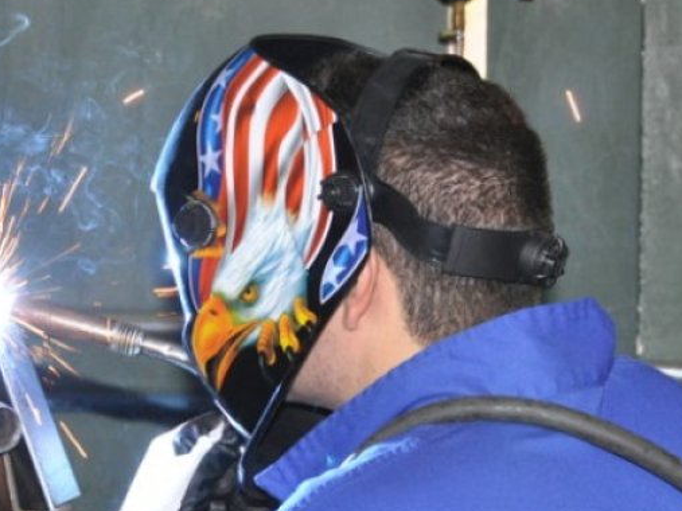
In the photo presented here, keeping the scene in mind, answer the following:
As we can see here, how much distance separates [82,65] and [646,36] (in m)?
1.15

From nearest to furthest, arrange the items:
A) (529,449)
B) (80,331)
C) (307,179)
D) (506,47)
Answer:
(529,449) < (307,179) < (80,331) < (506,47)

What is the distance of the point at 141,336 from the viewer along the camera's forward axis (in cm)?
211

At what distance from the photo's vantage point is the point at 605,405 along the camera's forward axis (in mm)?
1691

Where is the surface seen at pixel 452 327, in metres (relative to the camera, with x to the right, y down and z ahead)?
(0.10, 0.07, 1.72)

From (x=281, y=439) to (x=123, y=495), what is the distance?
1.88m

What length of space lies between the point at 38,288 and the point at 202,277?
2017mm

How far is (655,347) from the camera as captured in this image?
3568 mm

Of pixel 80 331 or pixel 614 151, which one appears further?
pixel 614 151

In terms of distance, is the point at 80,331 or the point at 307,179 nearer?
the point at 307,179

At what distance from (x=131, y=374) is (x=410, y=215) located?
223cm

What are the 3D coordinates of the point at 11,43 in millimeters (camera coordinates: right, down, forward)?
(-688, -442, 3806)

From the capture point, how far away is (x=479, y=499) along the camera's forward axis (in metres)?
1.43

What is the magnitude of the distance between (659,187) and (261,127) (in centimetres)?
186

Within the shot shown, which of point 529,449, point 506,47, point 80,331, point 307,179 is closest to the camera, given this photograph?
point 529,449

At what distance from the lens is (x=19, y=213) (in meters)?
3.87

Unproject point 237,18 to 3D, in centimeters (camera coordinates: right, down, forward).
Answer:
(-21, -49, 377)

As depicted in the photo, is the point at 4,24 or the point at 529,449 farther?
the point at 4,24

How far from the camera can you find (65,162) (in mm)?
3820

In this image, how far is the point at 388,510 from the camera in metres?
1.42

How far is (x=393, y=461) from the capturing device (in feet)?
4.83

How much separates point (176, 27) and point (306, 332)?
2.09 m

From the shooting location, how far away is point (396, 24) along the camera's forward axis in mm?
3731
